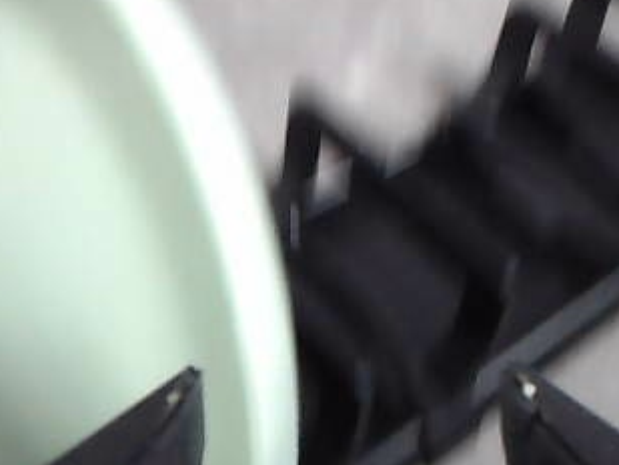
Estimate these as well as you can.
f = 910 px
Relative to the camera, is point (435,33) nearer than the rack near (539,189)? Yes or no? Answer: No.
Does point (609,163) appear closer to the camera than the green plate near (19,189) in this picture? Yes or no? Answer: No.
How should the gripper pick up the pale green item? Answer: Grip it gently by its rim with one finger on each side.
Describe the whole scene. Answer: A pale green item with a curved rim fills the left side of the view, very close to the camera. A black rack with upright prongs runs diagonally behind it on a greyish surface. Two dark gripper fingertips poke in at the bottom, and the image is out of focus.
Verify: point (15,277) has smaller depth from the camera than point (385,275). Yes or no? Answer: Yes.
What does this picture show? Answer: It is a blurry close-up of a pale green, round-edged dish beside a black slotted rack, with dark gripper fingers at the bottom.
From the camera's point of view, is point (79,425) or point (311,429) farther away? Answer: Point (311,429).
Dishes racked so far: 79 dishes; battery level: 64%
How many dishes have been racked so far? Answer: 79 dishes
